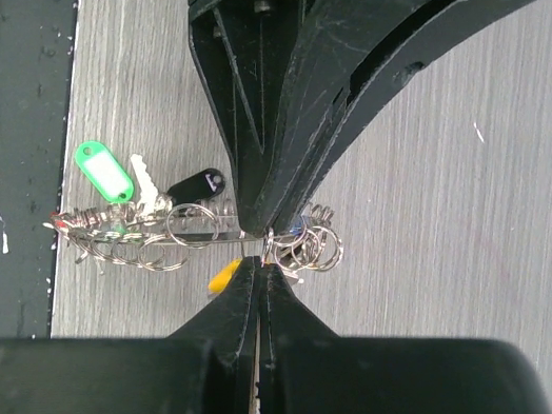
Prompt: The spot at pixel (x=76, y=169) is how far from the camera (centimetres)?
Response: 28.4

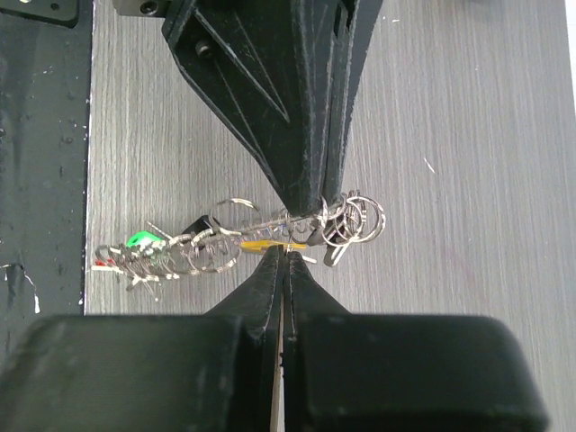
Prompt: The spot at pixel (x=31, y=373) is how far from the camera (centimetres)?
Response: 3.1

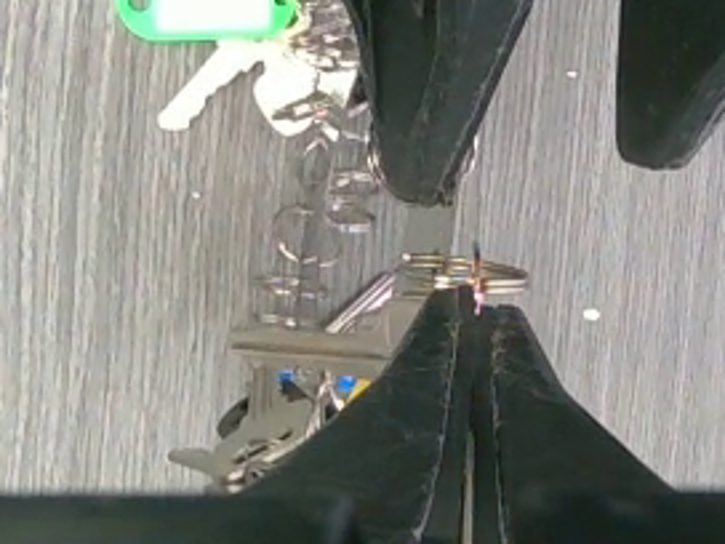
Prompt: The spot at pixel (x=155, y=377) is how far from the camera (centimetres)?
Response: 31.4

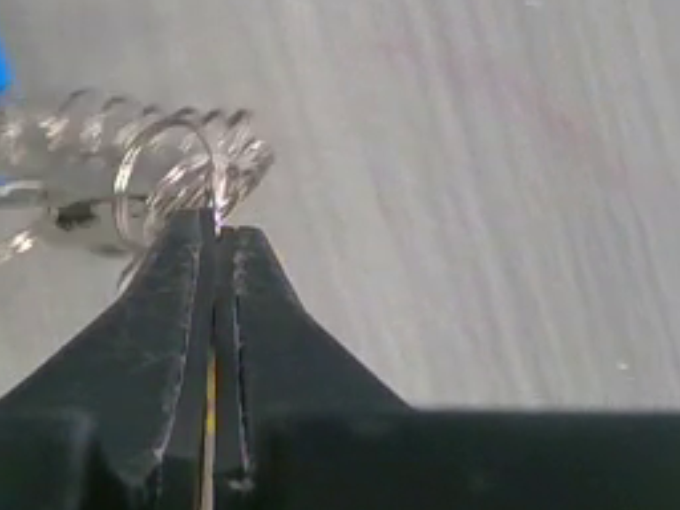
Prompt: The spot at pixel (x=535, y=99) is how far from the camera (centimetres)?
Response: 41.1

